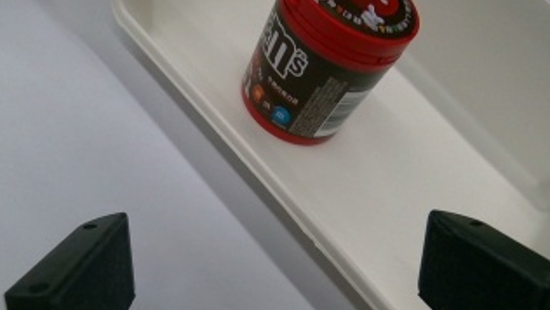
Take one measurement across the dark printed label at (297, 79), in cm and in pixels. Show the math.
Real size ≈ 5.9 cm
Edge pixels: (254, 54), (352, 110)
Apparent size = √((352 - 254)² + (110 - 54)²) = 113 px
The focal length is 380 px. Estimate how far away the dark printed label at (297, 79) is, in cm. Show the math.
Depth = focal length × real size / apparent size = 380 × 5.9 / 113 = 19.8 cm
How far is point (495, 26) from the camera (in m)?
0.253
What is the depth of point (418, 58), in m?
0.291
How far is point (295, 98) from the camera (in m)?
0.189
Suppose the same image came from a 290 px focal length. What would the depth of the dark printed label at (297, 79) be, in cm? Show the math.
Depth = focal length × real size / apparent size = 290 × 5.9 / 113 = 15.1 cm
